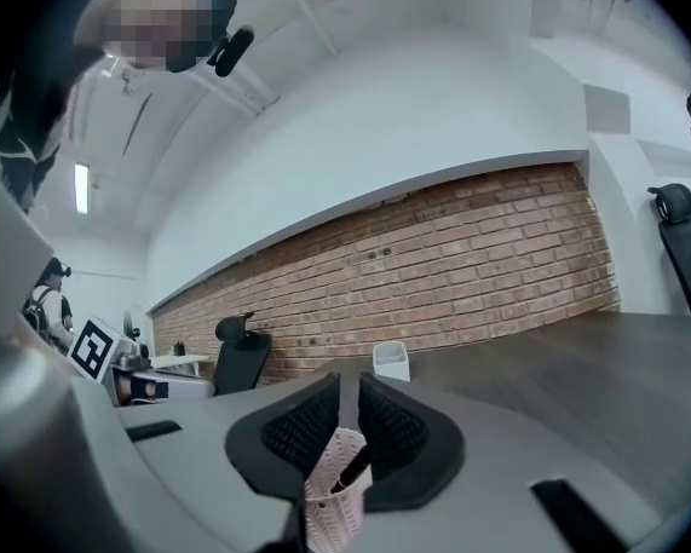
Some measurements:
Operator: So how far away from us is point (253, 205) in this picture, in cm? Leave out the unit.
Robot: 106.5
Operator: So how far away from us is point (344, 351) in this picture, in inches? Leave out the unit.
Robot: 32.4
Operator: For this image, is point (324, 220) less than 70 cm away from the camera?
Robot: Nope.
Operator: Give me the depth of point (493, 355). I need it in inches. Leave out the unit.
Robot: 16.6
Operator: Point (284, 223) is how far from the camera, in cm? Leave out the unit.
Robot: 91.3
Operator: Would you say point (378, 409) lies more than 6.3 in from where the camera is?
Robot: Nope.
